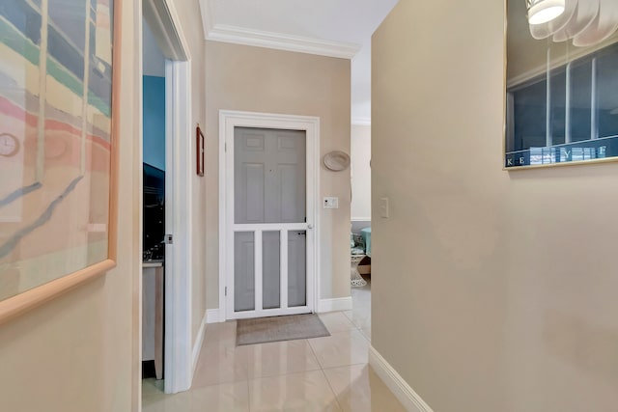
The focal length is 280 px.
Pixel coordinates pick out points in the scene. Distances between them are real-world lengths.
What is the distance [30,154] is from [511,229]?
1.37 meters

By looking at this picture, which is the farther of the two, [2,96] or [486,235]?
[486,235]

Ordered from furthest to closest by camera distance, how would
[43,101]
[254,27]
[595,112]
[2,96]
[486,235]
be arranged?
[254,27] → [486,235] → [595,112] → [43,101] → [2,96]

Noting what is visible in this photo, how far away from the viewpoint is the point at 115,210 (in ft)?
2.46

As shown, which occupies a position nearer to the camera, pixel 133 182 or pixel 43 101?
pixel 43 101

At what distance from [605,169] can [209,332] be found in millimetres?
2803

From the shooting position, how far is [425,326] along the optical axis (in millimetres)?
1485

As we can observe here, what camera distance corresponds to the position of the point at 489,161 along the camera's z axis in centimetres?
114

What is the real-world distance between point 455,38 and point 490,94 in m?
0.38

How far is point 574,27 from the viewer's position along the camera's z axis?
83cm

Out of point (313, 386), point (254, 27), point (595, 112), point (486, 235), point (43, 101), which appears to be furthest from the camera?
point (254, 27)

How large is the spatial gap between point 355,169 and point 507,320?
4.69m

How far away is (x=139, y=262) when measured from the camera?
1.01m

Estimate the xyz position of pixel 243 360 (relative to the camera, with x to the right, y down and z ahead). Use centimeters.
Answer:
(-50, 119, 212)

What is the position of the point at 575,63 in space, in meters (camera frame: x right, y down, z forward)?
(0.79, -0.42, 0.82)

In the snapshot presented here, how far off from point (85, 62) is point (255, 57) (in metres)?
2.53

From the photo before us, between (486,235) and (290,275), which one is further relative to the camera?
(290,275)

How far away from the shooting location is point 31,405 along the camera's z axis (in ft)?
1.64

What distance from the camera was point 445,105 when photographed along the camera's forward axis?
136cm

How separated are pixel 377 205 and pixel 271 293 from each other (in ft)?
5.28

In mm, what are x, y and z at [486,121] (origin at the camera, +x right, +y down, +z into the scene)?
(735, -352, 1145)

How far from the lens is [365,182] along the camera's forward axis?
18.6ft

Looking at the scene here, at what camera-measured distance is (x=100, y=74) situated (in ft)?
2.25
